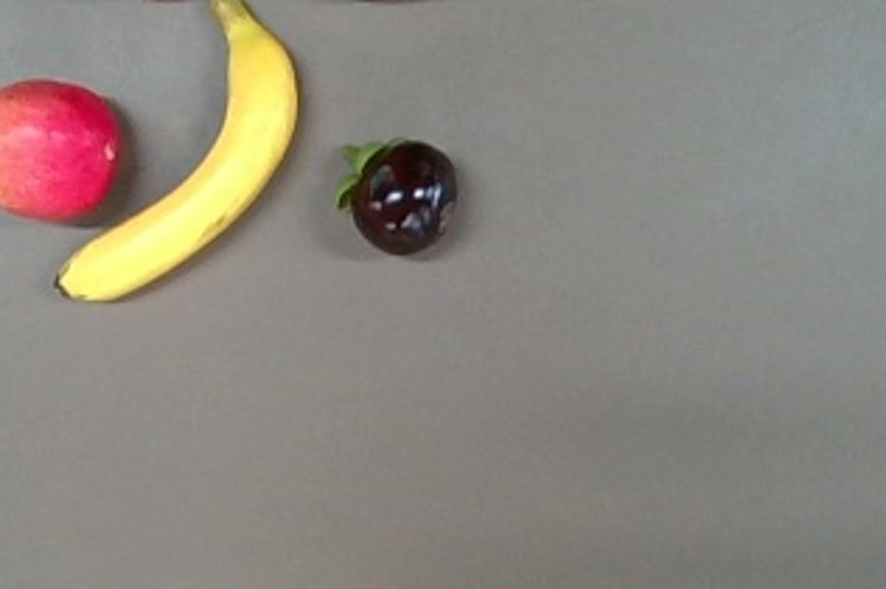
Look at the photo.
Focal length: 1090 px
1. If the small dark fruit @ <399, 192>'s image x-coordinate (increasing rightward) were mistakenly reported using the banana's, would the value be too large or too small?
Too small.
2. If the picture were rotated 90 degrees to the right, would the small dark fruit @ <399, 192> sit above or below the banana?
Below.
